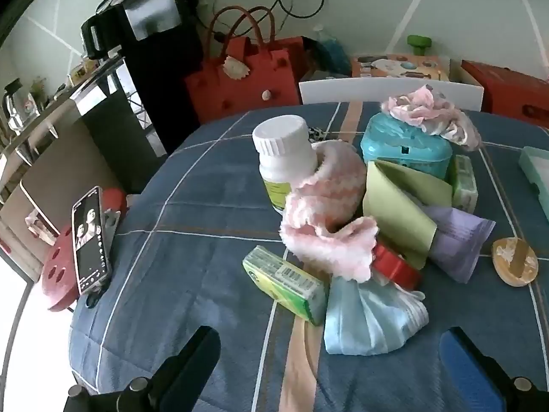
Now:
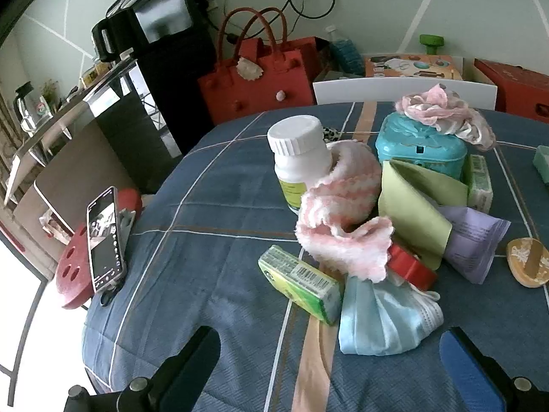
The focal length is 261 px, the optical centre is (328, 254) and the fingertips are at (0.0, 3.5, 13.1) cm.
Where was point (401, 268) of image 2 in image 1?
[386, 268]
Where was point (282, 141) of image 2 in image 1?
[267, 141]
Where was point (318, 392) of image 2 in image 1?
[304, 392]
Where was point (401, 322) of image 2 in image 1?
[386, 322]
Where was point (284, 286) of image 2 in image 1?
[269, 287]
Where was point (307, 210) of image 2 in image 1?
[292, 211]
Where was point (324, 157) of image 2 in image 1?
[309, 157]
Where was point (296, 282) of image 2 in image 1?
[280, 283]
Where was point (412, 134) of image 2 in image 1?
[397, 135]
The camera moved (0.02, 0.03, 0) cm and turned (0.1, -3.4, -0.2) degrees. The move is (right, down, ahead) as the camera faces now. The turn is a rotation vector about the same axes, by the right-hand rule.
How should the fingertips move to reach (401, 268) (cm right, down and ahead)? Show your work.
In image 1: (386, 268)
Lens distortion: small
Without the rotation = (386, 268) rotated by (-0.1, 3.4, 0.2) degrees = (402, 269)
Shift in x = 402 - 401 = 1 px, too small to triangulate
Depth by eye: about 17.5 cm
Right of the camera = (x - centre x) * depth / focal length = (401 - 328) * 17.5 / 261 = 4.9 cm
Down from the camera = (y - centre y) * depth / focal length = (268 - 254) * 17.5 / 261 = 0.9 cm
From the fingertips = (right, down, depth) - fingertips = (4.9, 0.9, 17.5) - (0.0, 3.5, 13.1) = (4.9, -2.6, 4.4) cm
Is that point where the fingertips would close? no
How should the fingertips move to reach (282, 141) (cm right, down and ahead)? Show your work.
In image 1: (267, 141)
Lens distortion: too large to triangulate
Depth by eye: about 21.0 cm
Right of the camera: about -4.0 cm
Down from the camera: about -9.8 cm
From the fingertips = (right, down, depth) - fingertips = (-4.0, -9.8, 21.0) - (0.0, 3.5, 13.1) = (-4.0, -13.3, 7.9) cm
Is that point where the fingertips would close? no
